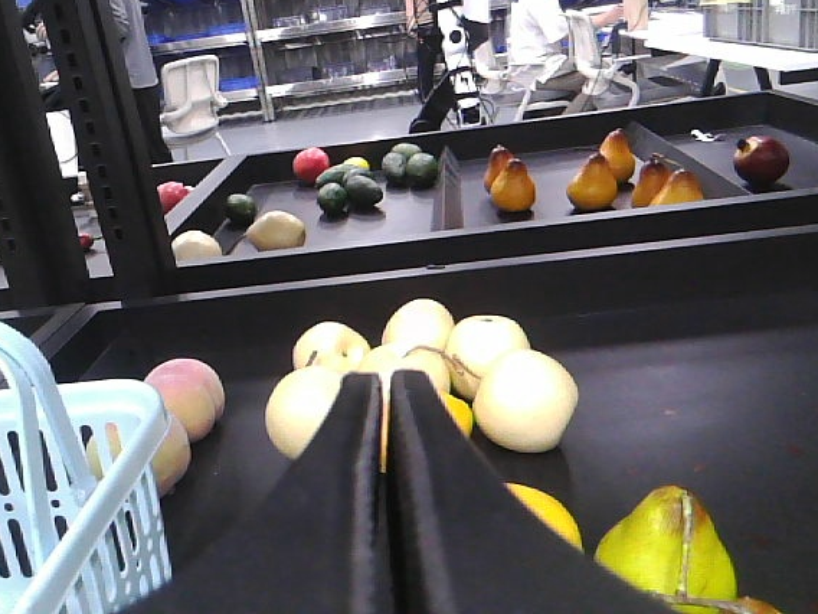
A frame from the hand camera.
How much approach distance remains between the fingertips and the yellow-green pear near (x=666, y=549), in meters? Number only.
0.196
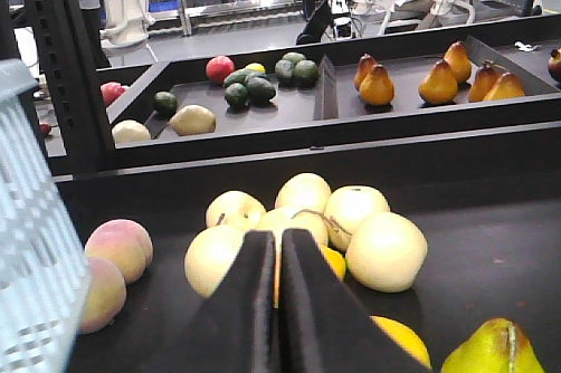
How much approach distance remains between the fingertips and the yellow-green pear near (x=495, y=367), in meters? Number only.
0.196
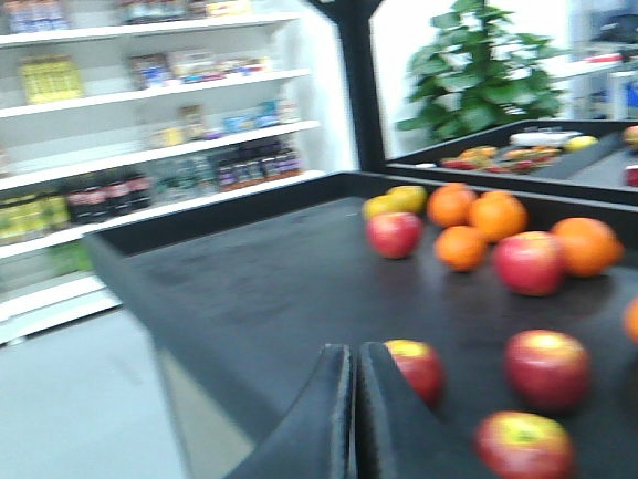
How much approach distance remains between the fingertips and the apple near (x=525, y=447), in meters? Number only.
0.224
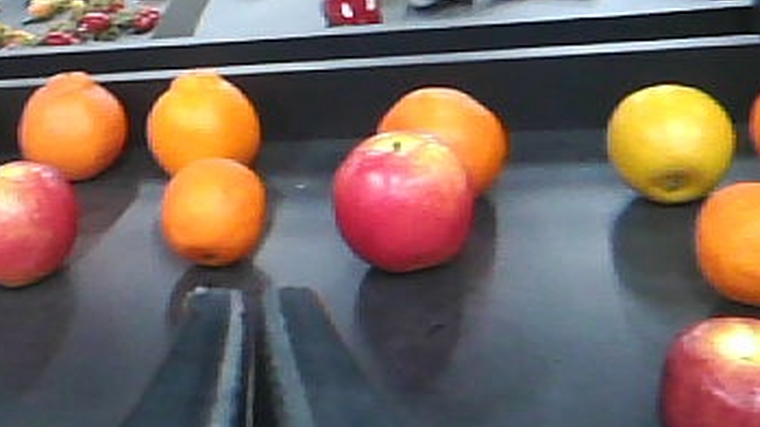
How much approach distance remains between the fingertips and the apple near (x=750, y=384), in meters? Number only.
0.285
